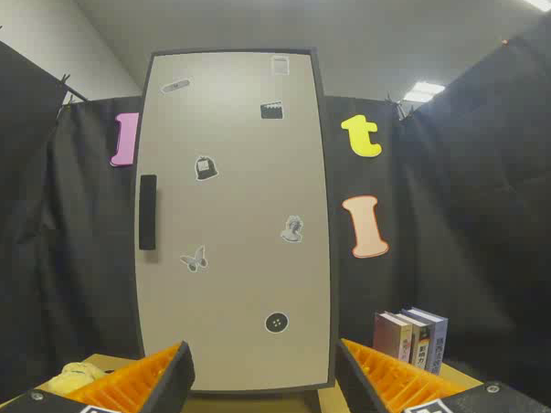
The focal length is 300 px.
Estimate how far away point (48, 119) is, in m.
1.263
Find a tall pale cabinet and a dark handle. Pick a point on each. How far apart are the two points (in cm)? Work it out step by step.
Tall pale cabinet: pixel (236, 220), depth ≈ 51.3 cm
Dark handle: pixel (147, 213), depth ≈ 49.5 cm
Offset across the image ≈ 15.6 cm
Depth offset = 51.3 - 49.5 = 1.8 cm
Distance = √(offset across the image² + depth offset²) = √(15.6² + 1.8²) = 15.7 cm
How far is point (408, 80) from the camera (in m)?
2.767
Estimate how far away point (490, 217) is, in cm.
80.3
